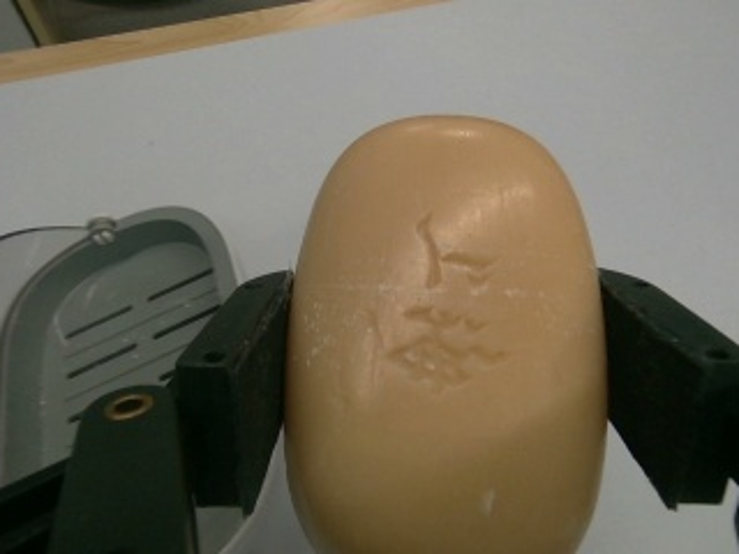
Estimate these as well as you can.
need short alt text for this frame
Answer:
Gripper view of a tan soap-like bar
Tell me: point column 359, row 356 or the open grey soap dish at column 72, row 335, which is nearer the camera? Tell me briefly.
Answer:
point column 359, row 356
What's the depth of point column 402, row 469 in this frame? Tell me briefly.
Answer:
Close to 7.1 cm.
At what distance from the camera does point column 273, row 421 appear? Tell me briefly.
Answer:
Somewhere near 8.2 cm.
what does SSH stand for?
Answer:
Secure Shell
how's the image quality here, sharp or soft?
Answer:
A bit soft and grainy
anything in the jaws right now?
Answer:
Yes, a smooth, rounded tan bar with worn embossed marks, probably soap.
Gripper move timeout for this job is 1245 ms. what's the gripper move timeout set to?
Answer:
The gripper move timeout is 1245 ms.
